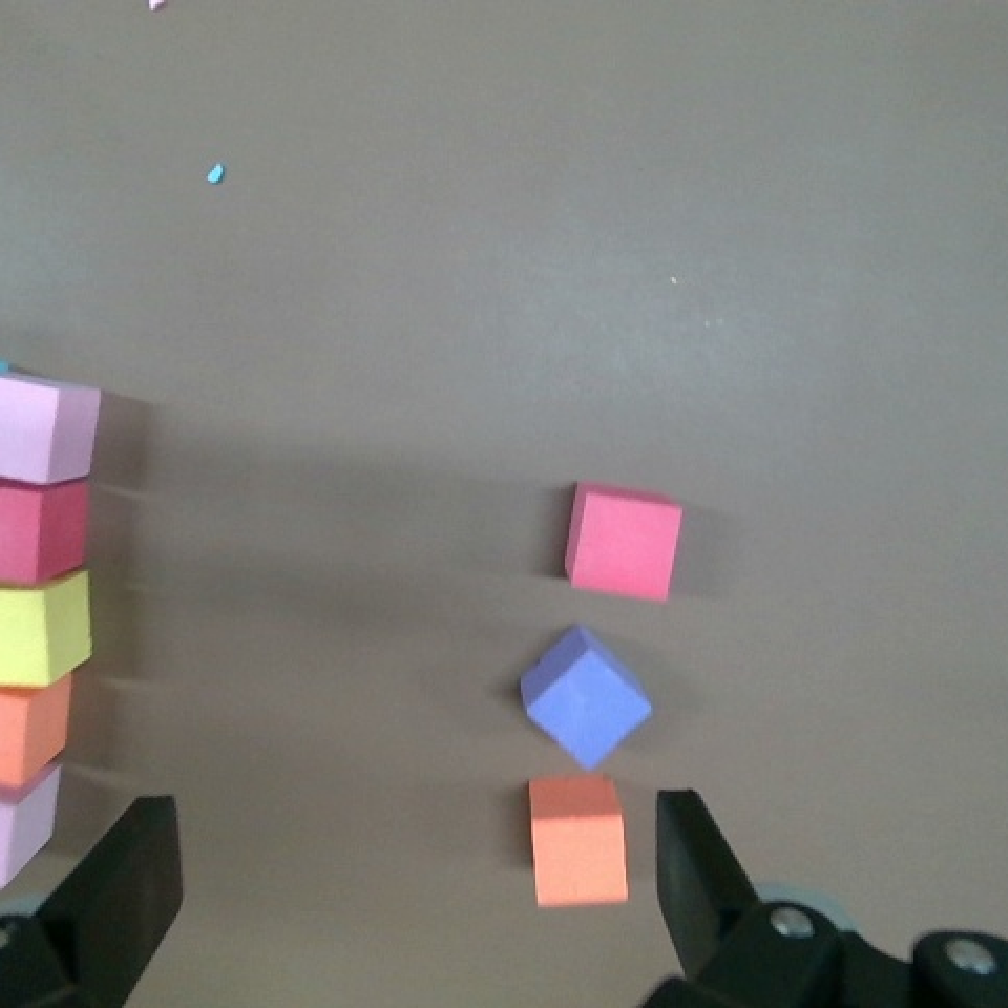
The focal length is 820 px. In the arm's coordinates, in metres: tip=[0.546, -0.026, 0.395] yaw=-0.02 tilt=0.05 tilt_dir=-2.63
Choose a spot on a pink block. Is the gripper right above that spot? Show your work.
Pink block: at (624, 530)
Where the gripper would land: (475, 513)
Gap right in the image ≈ 0.093 m
Gap up in the image ≈ -0.002 m
Image right, in the arm's axes = (cos(yaw), sin(yaw)) = (cos(-0.02), sin(-0.02)) = (1.000, -0.020)
Image up, in the arm's axes = (-sin(yaw), cos(yaw)) = (0.020, 1.000)
Move = gap right * image right + gap up * image up = 0.093 * (1.000, -0.020) + (-0.002) * (0.020, 1.000) = (0.093, -0.004) m
New position = tip + move = (0.546, -0.026) + (0.093, -0.004) = (0.639, -0.030) m
Length of the move = sqrt(0.093^2 + (-0.004)^2) = 0.093 m
Lined up (within 0.02 m)? 0.093 >= 0.02, so no
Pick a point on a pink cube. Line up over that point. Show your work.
Pink cube: at (17, 534)
Where the gripper would land: (475, 513)
Gap right in the image ≈ -0.280 m
Gap up in the image ≈ -0.001 m
Image right, in the arm's axes = (cos(yaw), sin(yaw)) = (cos(-0.02), sin(-0.02)) = (1.000, -0.020)
Image up, in the arm's axes = (-sin(yaw), cos(yaw)) = (0.020, 1.000)
Move = gap right * image right + gap up * image up = -0.280 * (1.000, -0.020) + (-0.001) * (0.020, 1.000) = (-0.280, 0.005) m
New position = tip + move = (0.546, -0.026) + (-0.280, 0.005) = (0.266, -0.021) m
Length of the move = sqrt((-0.280)^2 + 0.005^2) = 0.280 m
Lined up to begin with (within 0.02 m)? 0.280 >= 0.02, so no
